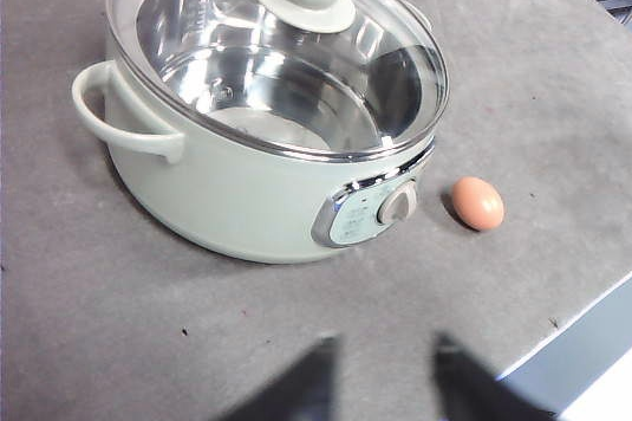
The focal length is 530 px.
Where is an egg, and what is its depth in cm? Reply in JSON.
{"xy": [476, 200], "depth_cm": 51.3}
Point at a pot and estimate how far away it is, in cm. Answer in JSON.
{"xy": [274, 90], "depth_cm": 50.0}
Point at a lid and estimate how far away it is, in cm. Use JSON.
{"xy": [290, 54], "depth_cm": 48.2}
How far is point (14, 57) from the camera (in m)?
0.460
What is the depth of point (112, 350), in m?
0.349
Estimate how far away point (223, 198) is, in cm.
34.4
